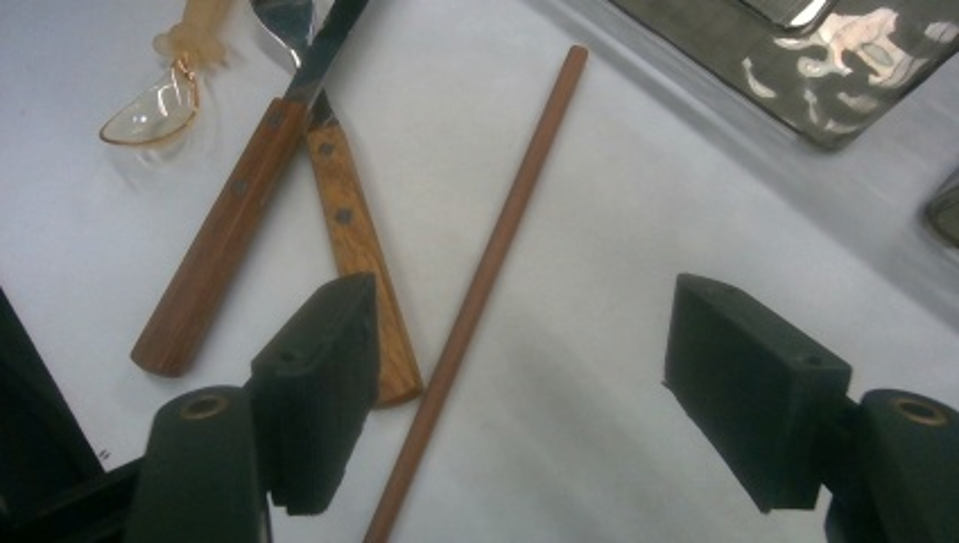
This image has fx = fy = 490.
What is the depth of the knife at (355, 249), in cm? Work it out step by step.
True size: about 1.4 cm
Endpoints: (336, 255), (379, 242)
Size in pixels = sqrt((379 - 336)^2 + (255 - 242)^2) = 45 px
Depth = focal length * true size / size in pixels = 490 * 1.4 / 45 = 15.2 cm
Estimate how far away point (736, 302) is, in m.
0.084
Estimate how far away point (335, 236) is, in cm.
15.6
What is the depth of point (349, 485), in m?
0.140
